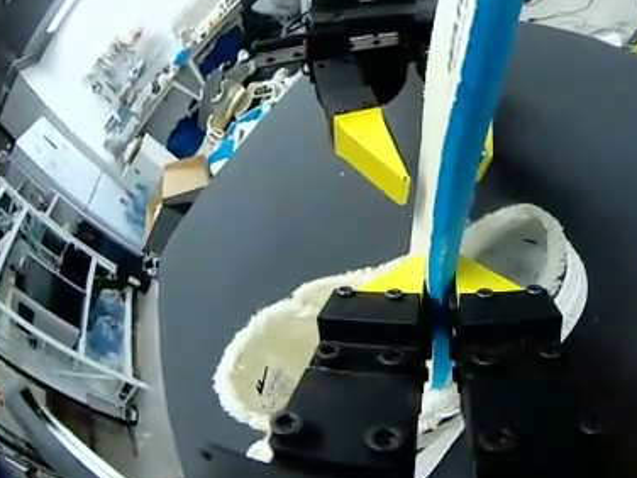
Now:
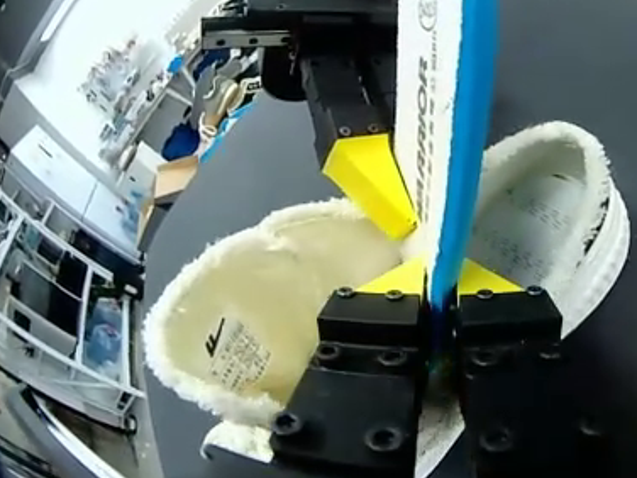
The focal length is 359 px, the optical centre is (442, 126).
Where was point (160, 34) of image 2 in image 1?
[167, 27]
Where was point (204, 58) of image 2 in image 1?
[211, 53]
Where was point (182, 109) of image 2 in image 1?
[187, 101]
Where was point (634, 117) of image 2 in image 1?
[619, 190]
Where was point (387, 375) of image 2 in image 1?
on the gripper
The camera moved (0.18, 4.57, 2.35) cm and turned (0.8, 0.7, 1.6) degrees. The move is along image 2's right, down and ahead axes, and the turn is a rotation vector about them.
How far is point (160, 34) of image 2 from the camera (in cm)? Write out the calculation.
Same point in image 1: (167, 27)
Lens distortion: too large to triangulate
Depth ≈ 327.9 cm
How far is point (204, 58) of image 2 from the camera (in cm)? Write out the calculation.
Same point in image 1: (211, 53)
Lens distortion: too large to triangulate
Depth ≈ 343.7 cm
